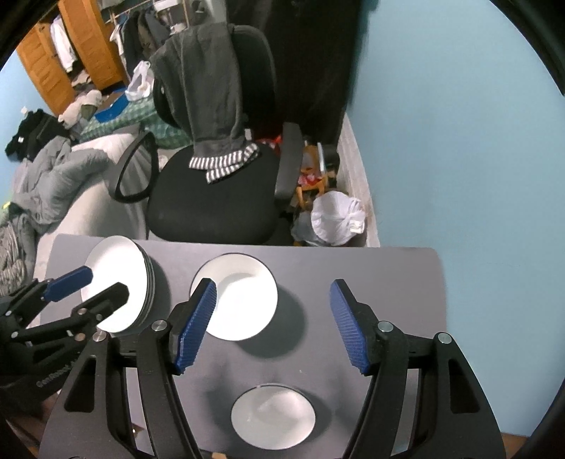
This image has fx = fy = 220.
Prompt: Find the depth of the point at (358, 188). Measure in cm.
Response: Roughly 82.2cm.

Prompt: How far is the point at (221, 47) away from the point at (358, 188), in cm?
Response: roughly 71.3cm

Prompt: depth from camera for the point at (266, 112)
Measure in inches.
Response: I'd estimate 24.2in.

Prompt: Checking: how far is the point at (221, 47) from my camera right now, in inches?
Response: Roughly 17.9in from the viewpoint.

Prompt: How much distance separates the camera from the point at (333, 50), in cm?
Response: About 59.5cm from the camera.

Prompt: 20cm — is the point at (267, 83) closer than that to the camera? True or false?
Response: false

